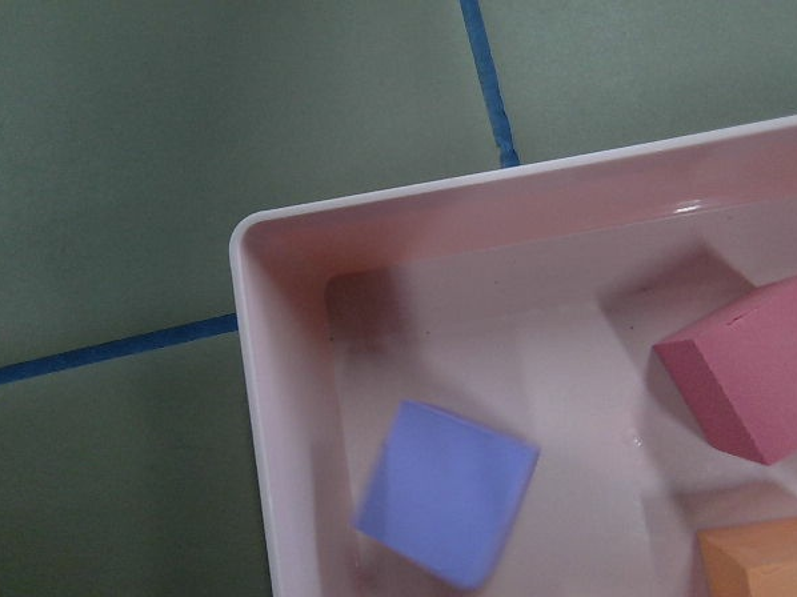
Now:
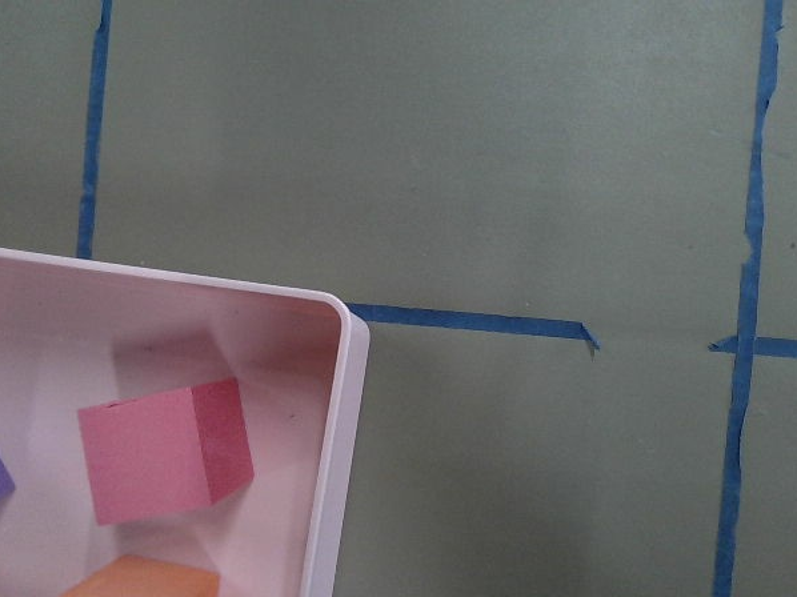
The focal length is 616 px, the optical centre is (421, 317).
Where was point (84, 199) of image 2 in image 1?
[507, 155]
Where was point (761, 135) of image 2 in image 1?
out of view
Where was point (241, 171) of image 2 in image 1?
[678, 70]
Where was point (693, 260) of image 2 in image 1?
out of view
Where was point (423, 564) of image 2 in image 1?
out of view
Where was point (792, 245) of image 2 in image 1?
out of view
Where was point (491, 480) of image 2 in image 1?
out of view
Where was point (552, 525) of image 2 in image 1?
out of view
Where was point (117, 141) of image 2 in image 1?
[525, 84]
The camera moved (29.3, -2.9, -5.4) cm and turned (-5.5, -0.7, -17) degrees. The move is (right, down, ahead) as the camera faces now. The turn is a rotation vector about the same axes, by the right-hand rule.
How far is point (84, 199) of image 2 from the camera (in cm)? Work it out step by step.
In image 1: (507, 155)
Lens distortion: small
Corrected for the turn = (507, 155) rotated by (5.5, 0.7, 17) degrees = (571, 125)
Shift in x = 571 - 84 = 487 px
Pixels from centre = 571 - 421 = 150 px
Depth = (focal length × move right - pixels from centre × move ahead) / shift = (616 × 29.3 - 150 × (-5.4)) / 487 = (18048.8 - (-810)) / 487 = 18858.8 / 487 = 38.7 cm
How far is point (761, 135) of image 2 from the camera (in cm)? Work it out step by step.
In image 1: out of view, so can't triangulate
Estimated depth ≈ 34.6 cm
